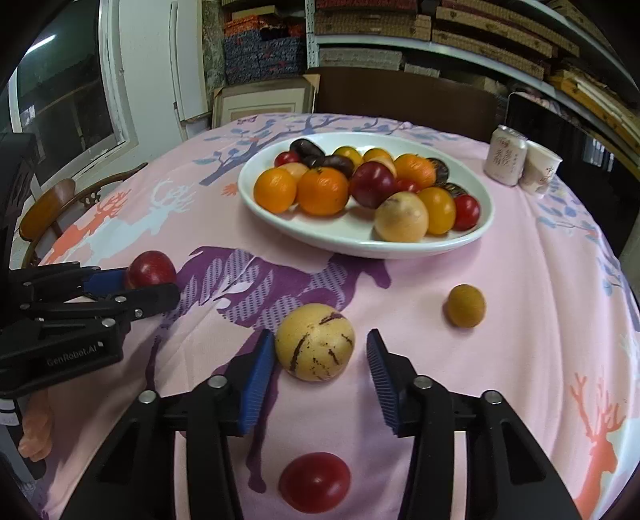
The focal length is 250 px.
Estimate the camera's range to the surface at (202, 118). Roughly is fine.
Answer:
115 centimetres
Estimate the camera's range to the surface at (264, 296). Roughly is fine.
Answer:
16 centimetres
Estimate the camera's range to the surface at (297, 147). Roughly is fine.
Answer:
26 centimetres
